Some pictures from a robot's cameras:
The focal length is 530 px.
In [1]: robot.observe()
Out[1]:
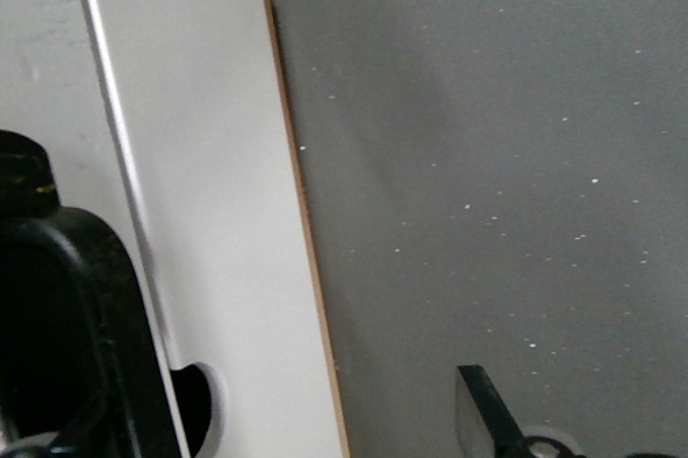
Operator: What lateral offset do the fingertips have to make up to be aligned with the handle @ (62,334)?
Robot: left by 0.060m
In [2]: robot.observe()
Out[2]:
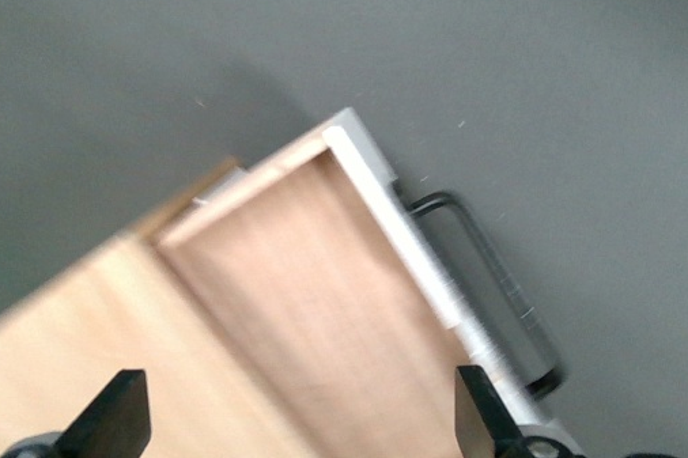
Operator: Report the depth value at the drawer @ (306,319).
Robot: 0.402m
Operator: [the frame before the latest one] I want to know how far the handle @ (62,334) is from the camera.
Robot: 0.134m
